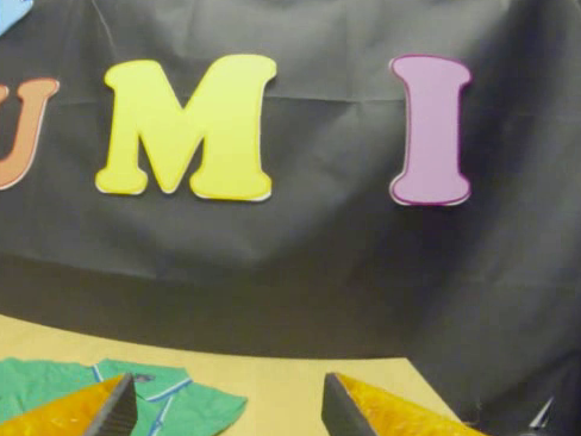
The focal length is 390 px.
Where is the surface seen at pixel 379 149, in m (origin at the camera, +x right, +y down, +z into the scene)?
(0.157, -0.133, 0.643)

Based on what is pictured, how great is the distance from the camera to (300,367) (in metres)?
0.686

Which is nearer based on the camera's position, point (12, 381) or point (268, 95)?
point (12, 381)

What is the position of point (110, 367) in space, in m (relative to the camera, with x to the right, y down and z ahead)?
(-0.309, 0.305, 0.570)

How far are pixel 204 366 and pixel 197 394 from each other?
0.115 metres

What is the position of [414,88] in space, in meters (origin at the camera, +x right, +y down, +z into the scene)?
(0.233, -0.261, 0.631)

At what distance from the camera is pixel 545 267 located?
631 mm

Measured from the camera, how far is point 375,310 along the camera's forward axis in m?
0.700

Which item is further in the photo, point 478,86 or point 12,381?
point 478,86

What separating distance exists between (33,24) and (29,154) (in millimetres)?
425

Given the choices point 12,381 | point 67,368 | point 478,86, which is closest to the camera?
point 12,381

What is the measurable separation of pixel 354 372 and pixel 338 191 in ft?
1.284

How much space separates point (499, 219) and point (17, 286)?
101.9cm

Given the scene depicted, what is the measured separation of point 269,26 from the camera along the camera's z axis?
67.6 cm

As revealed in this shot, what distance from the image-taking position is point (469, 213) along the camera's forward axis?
650 millimetres

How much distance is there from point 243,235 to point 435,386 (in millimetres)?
543

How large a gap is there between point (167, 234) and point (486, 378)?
736mm

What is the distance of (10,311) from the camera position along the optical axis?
2.267 ft

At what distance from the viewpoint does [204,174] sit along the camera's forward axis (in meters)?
0.666

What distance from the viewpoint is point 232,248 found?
66.4cm

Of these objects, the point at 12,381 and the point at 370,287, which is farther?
the point at 370,287

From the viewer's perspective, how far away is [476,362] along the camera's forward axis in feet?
2.190

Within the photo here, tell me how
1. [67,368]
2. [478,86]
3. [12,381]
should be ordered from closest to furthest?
[12,381] → [67,368] → [478,86]
